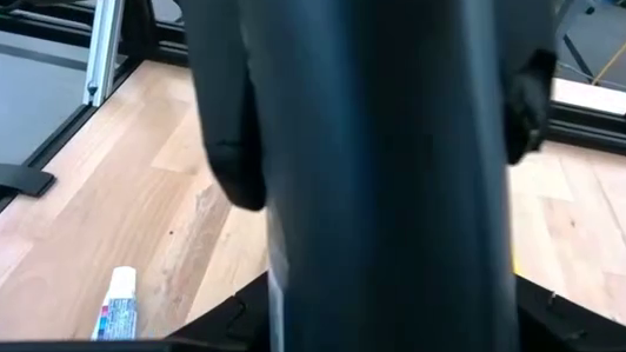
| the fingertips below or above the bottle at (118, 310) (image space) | above |
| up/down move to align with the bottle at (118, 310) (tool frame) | down: 11.0 cm |
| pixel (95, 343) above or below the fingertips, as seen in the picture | below |
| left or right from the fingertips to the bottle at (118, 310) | left |
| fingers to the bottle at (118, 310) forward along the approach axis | 12.5 cm |
